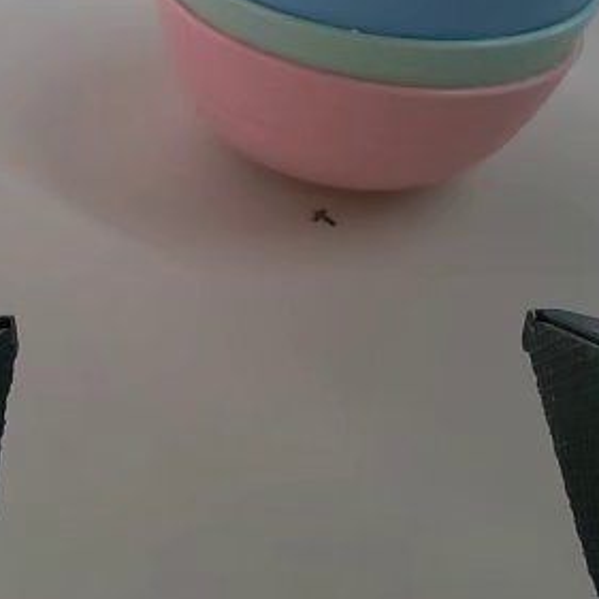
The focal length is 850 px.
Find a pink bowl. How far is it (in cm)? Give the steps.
Location: (320, 126)
Edge pixels: (174, 67), (521, 126)
Span in pixels = sqrt((521 - 174)**2 + (126 - 67)**2) = 352 px
True span ~ 10.4 cm
Distance from the camera = focal length * true span / span in pixels = 850 * 10.4 / 352 = 25.1 cm
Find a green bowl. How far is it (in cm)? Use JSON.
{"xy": [369, 56], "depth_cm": 21.2}
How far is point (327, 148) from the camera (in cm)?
24.0
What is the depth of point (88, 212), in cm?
26.7
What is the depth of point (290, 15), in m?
0.21
